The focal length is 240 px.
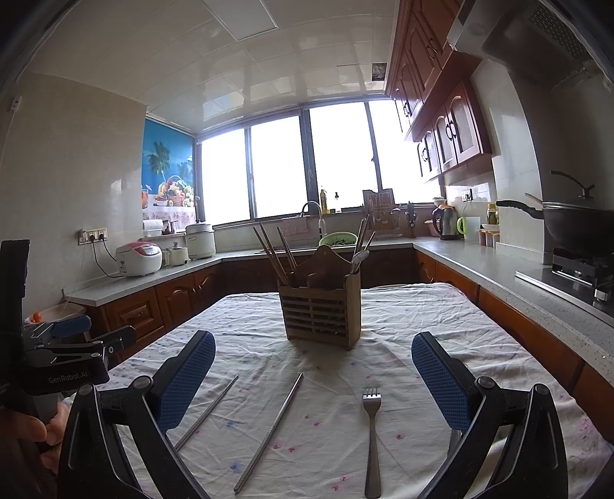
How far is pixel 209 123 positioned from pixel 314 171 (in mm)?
1414

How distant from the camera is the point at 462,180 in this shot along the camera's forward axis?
1580 millimetres

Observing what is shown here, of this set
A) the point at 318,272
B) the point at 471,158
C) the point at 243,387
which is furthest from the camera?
the point at 471,158

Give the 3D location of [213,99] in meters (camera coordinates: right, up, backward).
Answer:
(-0.935, 1.571, -1.713)

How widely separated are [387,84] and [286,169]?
1.39 m

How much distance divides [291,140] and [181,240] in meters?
1.54

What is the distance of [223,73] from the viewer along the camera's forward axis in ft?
4.39

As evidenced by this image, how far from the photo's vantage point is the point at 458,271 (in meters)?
0.73

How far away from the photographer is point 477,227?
1.19 metres

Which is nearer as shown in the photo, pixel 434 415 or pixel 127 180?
pixel 434 415

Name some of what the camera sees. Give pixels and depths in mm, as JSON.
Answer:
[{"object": "fork", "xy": [372, 426], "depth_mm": 220}, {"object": "cloth-covered table", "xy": [422, 319], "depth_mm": 486}, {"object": "wooden utensil holder", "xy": [321, 307], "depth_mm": 428}]

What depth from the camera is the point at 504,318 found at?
421mm

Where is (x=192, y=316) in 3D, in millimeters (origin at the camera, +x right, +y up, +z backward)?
(-791, -346, -1396)

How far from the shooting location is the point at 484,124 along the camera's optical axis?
75.0 centimetres

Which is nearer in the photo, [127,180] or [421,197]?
[127,180]

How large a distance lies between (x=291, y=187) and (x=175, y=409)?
2468 millimetres

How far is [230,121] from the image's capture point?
7.540ft

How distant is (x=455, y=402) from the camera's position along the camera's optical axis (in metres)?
0.06
